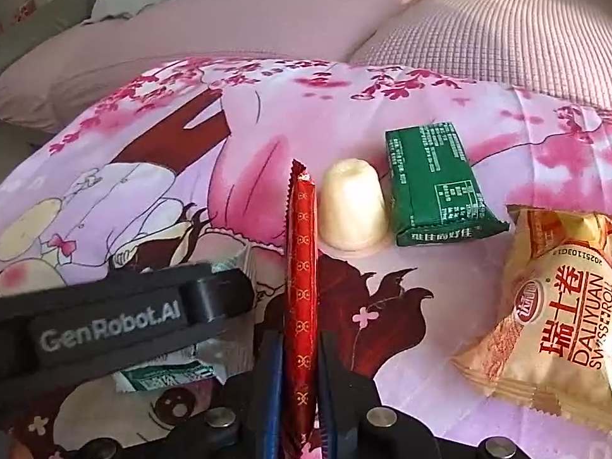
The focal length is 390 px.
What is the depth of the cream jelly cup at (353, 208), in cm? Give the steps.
Physical span ≈ 4.6 cm
Opposite edges: (351, 158), (356, 253)
Span in the image = √((356 − 351)² + (253 − 158)²) = 95 px
Distance = focal length × physical span ÷ span in the image = 390 × 4.6 ÷ 95 = 18.9 cm
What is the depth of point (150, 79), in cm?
39.6
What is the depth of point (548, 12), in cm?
33.3
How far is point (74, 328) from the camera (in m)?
0.063
